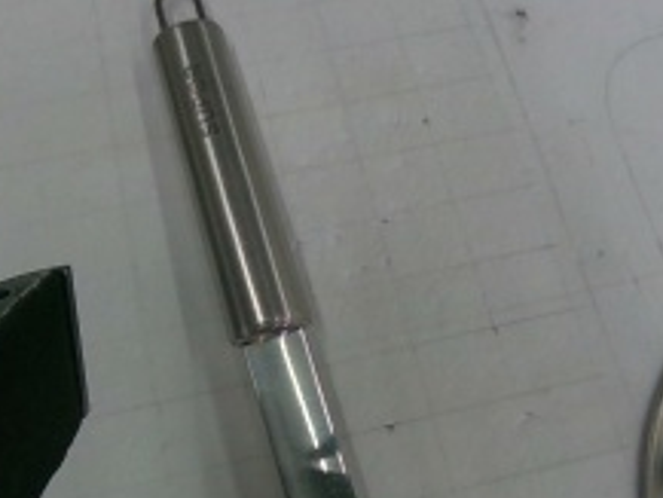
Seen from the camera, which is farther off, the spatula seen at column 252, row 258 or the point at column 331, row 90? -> the point at column 331, row 90
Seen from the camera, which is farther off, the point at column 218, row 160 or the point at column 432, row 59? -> the point at column 432, row 59
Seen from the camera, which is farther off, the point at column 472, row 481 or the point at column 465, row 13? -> the point at column 465, row 13
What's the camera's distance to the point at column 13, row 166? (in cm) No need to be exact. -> 20 centimetres
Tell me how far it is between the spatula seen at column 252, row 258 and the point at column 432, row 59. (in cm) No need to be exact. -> 9 centimetres
